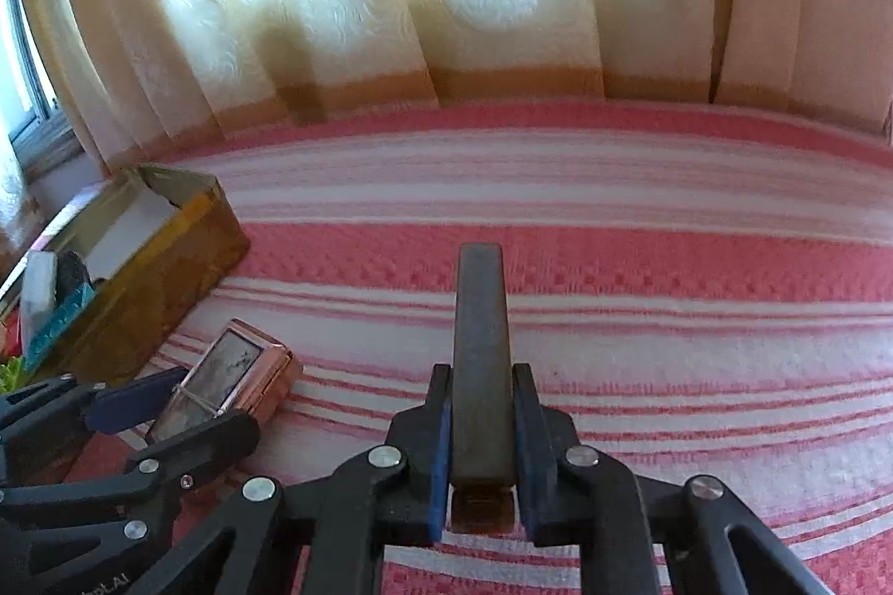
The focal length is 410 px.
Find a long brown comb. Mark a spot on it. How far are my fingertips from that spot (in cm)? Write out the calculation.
Where the fingertips would meet: at (480, 384), depth ≈ 12.9 cm
Long brown comb: at (483, 365), depth ≈ 10.9 cm
Forward = object depth − fingertip depth = 10.9 − 12.9 = -2.0 cm
Right of the fingertips ≈ 0.1 cm
Down from the fingertips ≈ -1.1 cm
Distance = √(forward² + right² + down²) = √((-2.0)² + 0.1² + (-1.1)²) = 2.3 cm
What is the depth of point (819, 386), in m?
0.126
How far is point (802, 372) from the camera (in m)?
0.133
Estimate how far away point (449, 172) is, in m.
0.272
